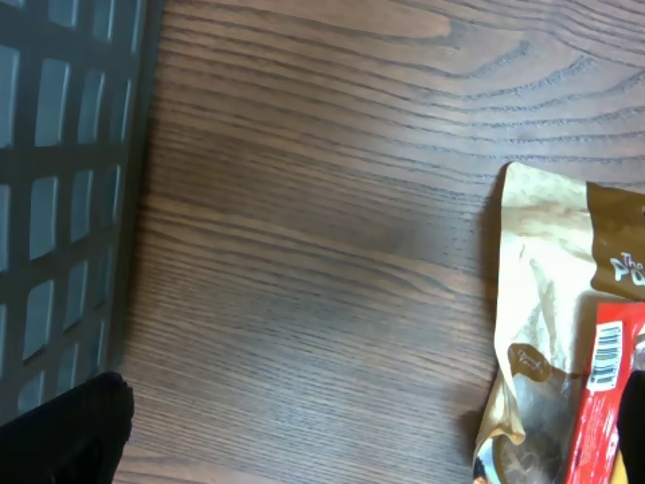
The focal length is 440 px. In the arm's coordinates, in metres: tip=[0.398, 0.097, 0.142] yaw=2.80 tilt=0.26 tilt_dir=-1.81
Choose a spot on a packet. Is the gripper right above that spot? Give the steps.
Packet: at (604, 244)
Going straight down, the gripper lands at: (371, 250)
Offset right in the picture ~ 0.116 m
Offset up in the picture ~ 0.011 m
Picture right, in the arm's axes = (cos(yaw), sin(yaw)) = (cos(2.80), sin(2.80)) = (-0.942, 0.335)
Picture up, in the arm's axes = (-sin(yaw), cos(yaw)) = (-0.335, -0.942)
Move = offset right * picture right + offset up * picture up = 0.116 * (-0.942, 0.335) + 0.011 * (-0.335, -0.942) = (-0.113, 0.028) m
Target = tip + move = (0.398, 0.097) + (-0.113, 0.028) = (0.285, 0.125) m
Length of the move = sqrt((-0.113)**2 + 0.028**2) = 0.116 m
Lined up (within 0.02 m)? 0.116 >= 0.02, so no
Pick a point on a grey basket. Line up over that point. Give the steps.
Grey basket: at (46, 61)
Going straight down, the gripper lands at: (371, 250)
Offset right in the picture ~ -0.097 m
Offset up in the picture ~ 0.079 m
Picture right, in the arm's axes = (cos(yaw), sin(yaw)) = (cos(2.80), sin(2.80)) = (-0.942, 0.335)
Picture up, in the arm's axes = (-sin(yaw), cos(yaw)) = (-0.335, -0.942)
Move = offset right * picture right + offset up * picture up = -0.097 * (-0.942, 0.335) + 0.079 * (-0.335, -0.942) = (0.065, -0.107) m
Target = tip + move = (0.398, 0.097) + (0.065, -0.107) = (0.463, -0.010) m
Length of the move = sqrt(0.065**2 + (-0.107)**2) = 0.125 m
Already lined up (within 0.02 m)? 0.125 >= 0.02, so no
